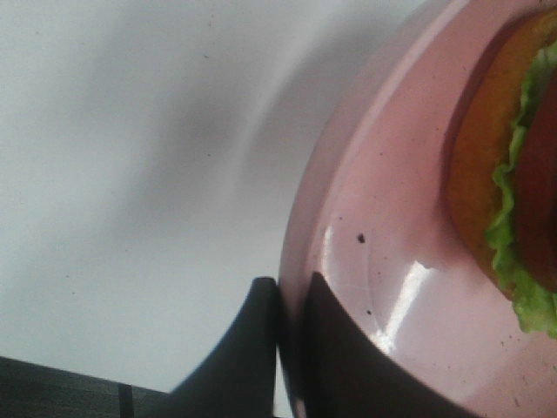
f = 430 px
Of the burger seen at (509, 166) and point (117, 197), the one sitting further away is point (117, 197).
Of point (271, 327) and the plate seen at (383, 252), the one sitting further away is the plate seen at (383, 252).
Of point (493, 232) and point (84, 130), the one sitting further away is point (84, 130).
